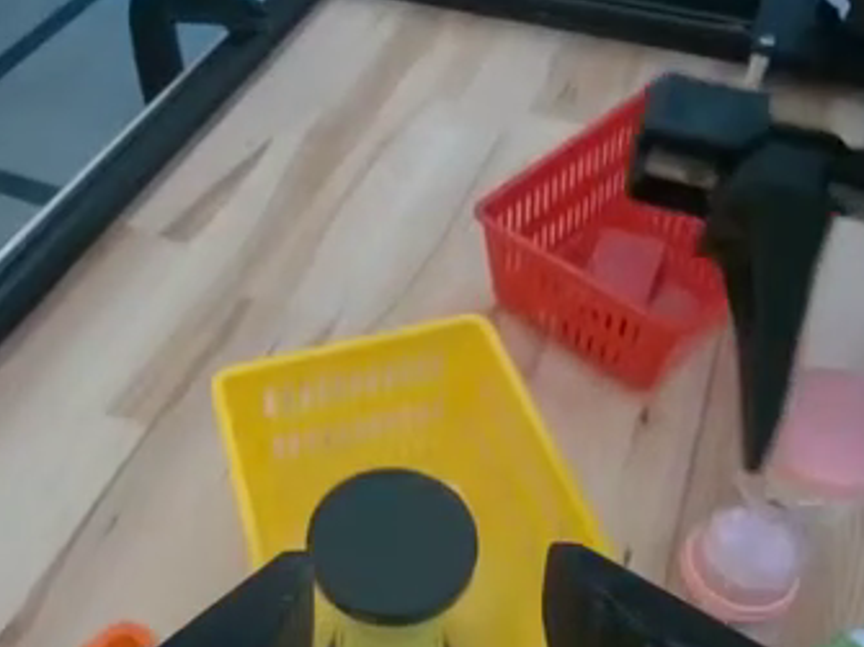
### After the black-capped cylinder near x=388, y=589 and the pink hourglass-like cylinder near x=795, y=496 trade places, the pink hourglass-like cylinder near x=795, y=496 ends up on which side of where it started in the image, left or right?
left

### If the camera photo were rotated 360 degrees, which side of the pink hourglass-like cylinder near x=795, y=496 would the black-capped cylinder near x=388, y=589 appear on: left or right?
left

